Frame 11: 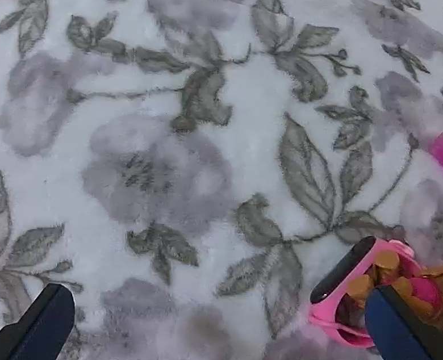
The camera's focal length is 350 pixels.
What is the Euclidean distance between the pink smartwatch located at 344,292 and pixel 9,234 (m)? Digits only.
0.166

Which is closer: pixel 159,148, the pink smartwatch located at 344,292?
pink smartwatch located at 344,292

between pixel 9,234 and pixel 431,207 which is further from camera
pixel 431,207

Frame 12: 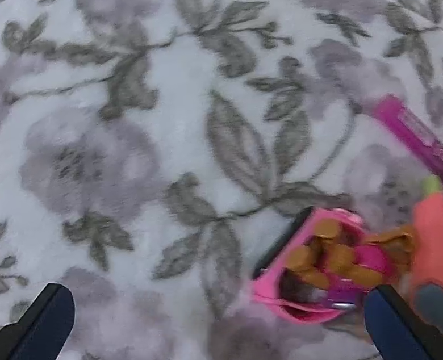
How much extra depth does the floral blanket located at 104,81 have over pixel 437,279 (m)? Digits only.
0.062

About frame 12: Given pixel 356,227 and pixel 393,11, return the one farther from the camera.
pixel 393,11

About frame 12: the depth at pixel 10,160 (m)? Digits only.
0.157

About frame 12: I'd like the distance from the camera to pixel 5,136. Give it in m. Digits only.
0.159

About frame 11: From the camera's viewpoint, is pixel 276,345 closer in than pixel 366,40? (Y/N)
Y

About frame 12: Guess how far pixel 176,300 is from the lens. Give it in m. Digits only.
0.154

